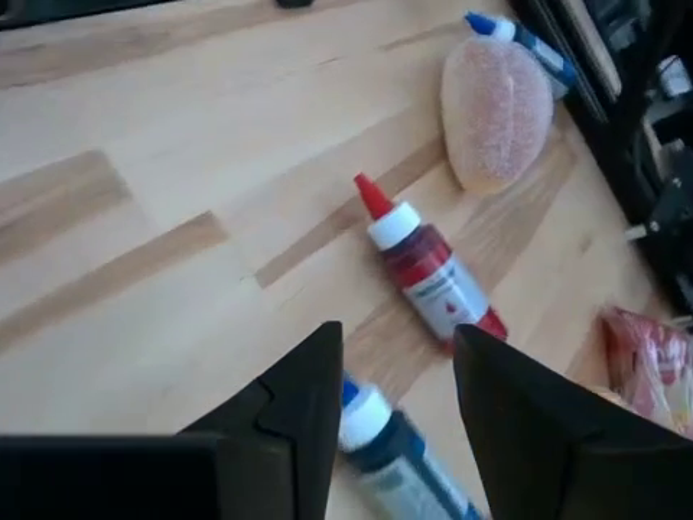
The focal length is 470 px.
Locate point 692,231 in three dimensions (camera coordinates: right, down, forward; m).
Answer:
(0.337, -0.027, 0.447)

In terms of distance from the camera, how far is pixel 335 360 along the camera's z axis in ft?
0.29

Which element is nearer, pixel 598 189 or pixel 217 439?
pixel 217 439

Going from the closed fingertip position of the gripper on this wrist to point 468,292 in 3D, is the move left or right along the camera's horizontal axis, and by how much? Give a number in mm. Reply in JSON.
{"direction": "right", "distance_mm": 52}

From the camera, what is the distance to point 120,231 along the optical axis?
190 mm

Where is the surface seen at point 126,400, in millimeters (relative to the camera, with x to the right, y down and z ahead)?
(-82, 52, 175)

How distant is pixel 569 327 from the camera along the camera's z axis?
1.169 feet

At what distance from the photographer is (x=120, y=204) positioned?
0.19 m

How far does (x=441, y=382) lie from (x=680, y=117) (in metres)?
0.77

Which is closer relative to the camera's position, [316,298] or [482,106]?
[316,298]

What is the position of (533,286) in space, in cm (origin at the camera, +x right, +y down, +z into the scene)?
(13.8, 2.0, 34.3)

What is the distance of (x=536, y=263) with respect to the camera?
1.158 feet

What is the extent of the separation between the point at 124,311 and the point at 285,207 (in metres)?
0.09

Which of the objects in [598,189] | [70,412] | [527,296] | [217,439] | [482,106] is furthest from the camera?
[598,189]

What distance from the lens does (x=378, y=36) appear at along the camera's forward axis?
31.6cm

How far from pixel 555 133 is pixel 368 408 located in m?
0.34

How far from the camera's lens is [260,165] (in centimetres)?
23.6

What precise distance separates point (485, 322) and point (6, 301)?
0.696ft

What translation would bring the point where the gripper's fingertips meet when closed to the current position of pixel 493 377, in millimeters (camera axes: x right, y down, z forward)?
(13, 1, -28)

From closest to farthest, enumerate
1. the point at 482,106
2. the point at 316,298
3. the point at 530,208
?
the point at 316,298 < the point at 482,106 < the point at 530,208

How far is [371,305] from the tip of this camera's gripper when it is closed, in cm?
14.4

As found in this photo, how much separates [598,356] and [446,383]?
17.6 centimetres

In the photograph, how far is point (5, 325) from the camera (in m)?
0.16

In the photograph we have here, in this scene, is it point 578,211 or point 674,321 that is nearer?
point 578,211

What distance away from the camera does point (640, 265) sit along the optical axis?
45.4 centimetres

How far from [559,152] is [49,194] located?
0.40 m

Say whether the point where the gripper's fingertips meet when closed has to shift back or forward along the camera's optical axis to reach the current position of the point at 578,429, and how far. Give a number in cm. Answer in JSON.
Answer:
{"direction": "back", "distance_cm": 4.9}
